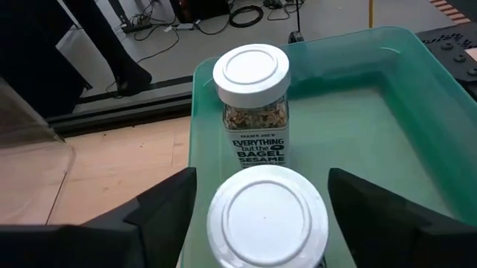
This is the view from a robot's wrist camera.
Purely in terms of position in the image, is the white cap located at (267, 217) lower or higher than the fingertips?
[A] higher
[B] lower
[B]
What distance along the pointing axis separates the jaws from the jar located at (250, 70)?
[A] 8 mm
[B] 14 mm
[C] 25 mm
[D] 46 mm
[D]
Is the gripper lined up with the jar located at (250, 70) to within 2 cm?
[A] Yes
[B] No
[B]
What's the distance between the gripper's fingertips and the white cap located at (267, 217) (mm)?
23 mm
